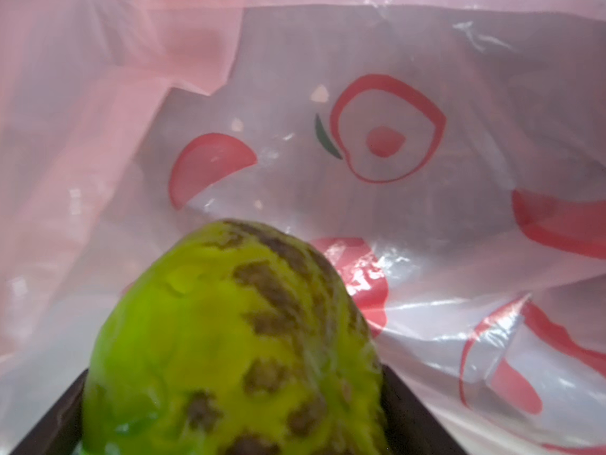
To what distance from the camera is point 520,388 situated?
0.178 m

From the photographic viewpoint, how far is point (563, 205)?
16.3 cm

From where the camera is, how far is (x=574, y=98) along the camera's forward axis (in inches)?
6.14

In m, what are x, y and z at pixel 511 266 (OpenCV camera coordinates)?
(0.083, 0.013, 0.171)

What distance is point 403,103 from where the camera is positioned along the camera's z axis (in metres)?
0.171

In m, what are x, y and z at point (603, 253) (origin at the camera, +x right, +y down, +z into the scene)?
(0.110, 0.007, 0.163)

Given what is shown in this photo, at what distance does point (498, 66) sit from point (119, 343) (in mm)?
170

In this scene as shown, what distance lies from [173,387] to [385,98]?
0.493 ft

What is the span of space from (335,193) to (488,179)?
6.3 cm

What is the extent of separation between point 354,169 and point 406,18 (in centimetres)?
6.7

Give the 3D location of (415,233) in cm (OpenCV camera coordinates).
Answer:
(4.9, 0.1, 17.9)

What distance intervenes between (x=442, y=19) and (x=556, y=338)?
0.428 ft

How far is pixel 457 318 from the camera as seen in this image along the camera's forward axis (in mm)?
180

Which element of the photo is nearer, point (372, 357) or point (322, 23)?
point (372, 357)

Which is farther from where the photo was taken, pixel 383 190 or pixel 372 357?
pixel 383 190

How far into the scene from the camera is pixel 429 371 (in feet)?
0.613

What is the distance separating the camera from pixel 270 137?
7.44 inches

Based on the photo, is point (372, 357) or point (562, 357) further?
point (562, 357)

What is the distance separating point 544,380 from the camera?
0.175 metres

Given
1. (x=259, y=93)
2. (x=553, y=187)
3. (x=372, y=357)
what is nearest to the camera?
(x=372, y=357)

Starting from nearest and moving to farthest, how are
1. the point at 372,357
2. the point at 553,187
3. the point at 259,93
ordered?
the point at 372,357, the point at 553,187, the point at 259,93

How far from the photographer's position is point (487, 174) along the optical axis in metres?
0.168

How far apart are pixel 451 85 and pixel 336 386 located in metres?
0.137
